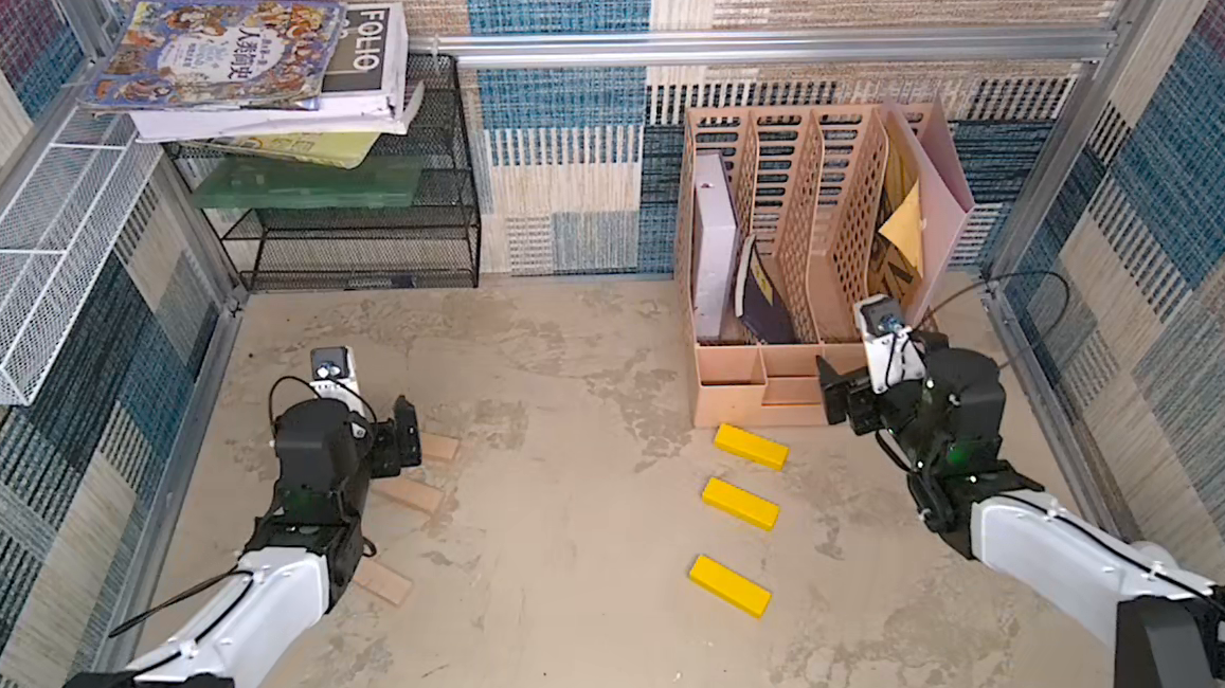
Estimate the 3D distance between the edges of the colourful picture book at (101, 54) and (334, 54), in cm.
23.8
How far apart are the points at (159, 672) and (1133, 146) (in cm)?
112.1
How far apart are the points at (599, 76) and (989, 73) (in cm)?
49.2
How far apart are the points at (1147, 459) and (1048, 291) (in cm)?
28.8
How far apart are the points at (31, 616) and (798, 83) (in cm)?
106.1
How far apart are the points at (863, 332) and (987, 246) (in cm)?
58.8
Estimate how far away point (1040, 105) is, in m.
1.053
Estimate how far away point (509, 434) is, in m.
1.057
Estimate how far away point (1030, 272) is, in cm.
119.5
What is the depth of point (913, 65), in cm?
100.8
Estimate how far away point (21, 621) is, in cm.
80.4
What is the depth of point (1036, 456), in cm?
103.7
